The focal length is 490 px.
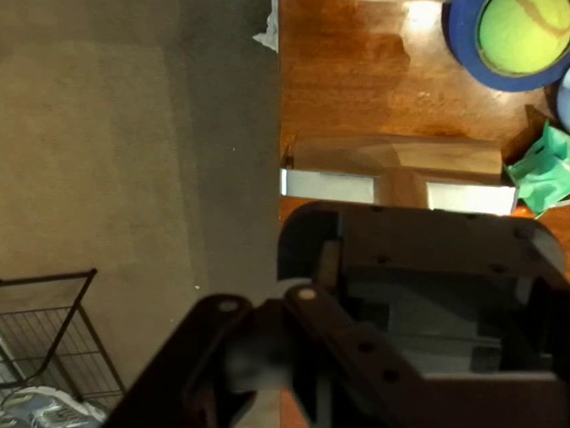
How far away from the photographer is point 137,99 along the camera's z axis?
1.208 metres

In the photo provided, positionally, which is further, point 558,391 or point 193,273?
point 193,273

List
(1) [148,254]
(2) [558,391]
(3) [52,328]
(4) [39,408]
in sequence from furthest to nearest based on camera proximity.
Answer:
1. (3) [52,328]
2. (1) [148,254]
3. (4) [39,408]
4. (2) [558,391]

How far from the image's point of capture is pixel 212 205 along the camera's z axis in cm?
136.5

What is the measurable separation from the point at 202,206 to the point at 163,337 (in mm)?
550

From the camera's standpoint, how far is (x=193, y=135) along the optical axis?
1253mm

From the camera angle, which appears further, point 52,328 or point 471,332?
point 52,328

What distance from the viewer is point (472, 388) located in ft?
0.295

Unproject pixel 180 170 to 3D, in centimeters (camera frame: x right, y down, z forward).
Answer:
(-26.9, -11.3, 130.8)

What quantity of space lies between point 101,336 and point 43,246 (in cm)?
37.7

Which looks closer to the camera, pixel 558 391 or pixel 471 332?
pixel 558 391

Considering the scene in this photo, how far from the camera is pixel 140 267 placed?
4.926 ft

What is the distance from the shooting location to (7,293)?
155.8 centimetres

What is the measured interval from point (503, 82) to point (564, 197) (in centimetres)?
15.6

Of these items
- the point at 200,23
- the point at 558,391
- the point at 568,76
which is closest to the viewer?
the point at 558,391

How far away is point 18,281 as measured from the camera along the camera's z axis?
5.026 ft

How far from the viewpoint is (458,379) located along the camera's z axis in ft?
0.305

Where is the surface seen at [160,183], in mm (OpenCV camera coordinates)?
(-326, -82, 1334)

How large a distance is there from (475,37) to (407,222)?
0.250 m

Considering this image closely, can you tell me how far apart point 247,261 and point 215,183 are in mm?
277

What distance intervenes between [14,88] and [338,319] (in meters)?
1.307

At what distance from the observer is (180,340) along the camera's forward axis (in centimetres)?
10.5

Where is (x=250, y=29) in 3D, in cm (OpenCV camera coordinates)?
(-7.6, -41.1, 110.5)
